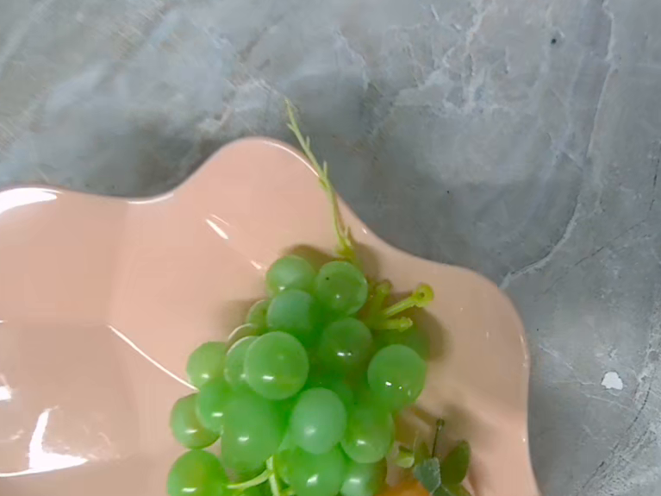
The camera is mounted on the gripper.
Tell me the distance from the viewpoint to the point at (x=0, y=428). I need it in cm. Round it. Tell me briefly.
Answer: About 23 centimeters from the camera.
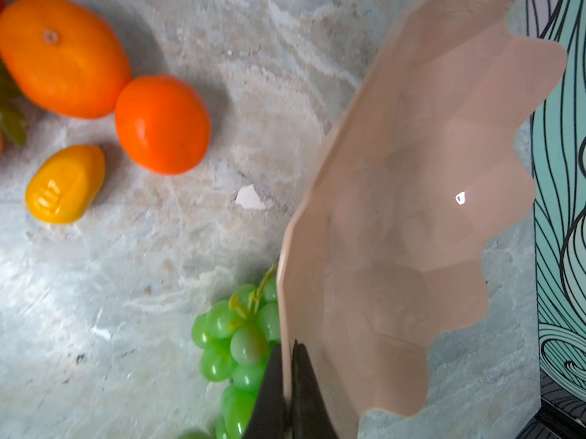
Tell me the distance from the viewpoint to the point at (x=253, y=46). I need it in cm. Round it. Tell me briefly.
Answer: About 14 centimeters from the camera.
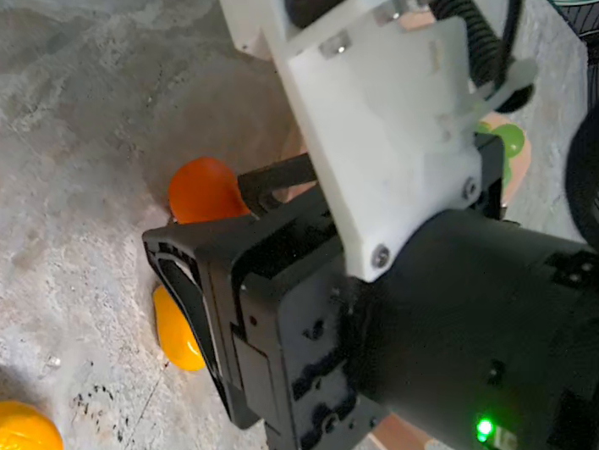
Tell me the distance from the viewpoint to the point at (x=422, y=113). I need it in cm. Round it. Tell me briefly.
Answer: About 15 centimeters from the camera.
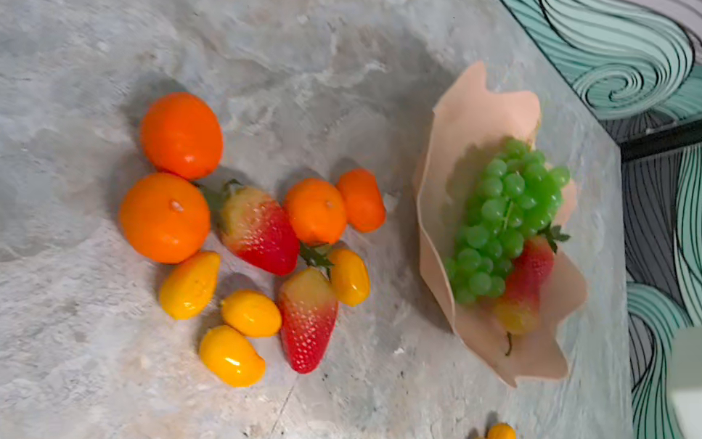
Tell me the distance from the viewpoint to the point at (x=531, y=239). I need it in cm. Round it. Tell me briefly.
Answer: About 46 centimeters from the camera.
